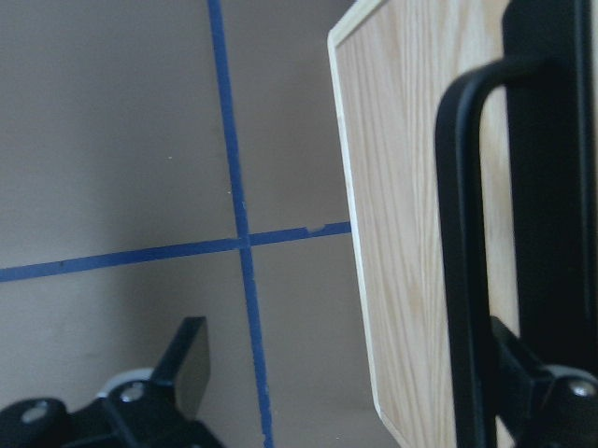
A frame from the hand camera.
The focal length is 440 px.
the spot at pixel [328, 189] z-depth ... 36.7 centimeters.
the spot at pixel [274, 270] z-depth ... 36.4 centimeters.
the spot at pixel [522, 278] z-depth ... 14.7 centimeters.
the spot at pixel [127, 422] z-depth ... 8.9 centimeters.
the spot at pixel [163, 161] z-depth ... 33.4 centimeters.
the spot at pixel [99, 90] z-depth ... 31.8 centimeters.
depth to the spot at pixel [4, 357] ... 32.4 centimeters.
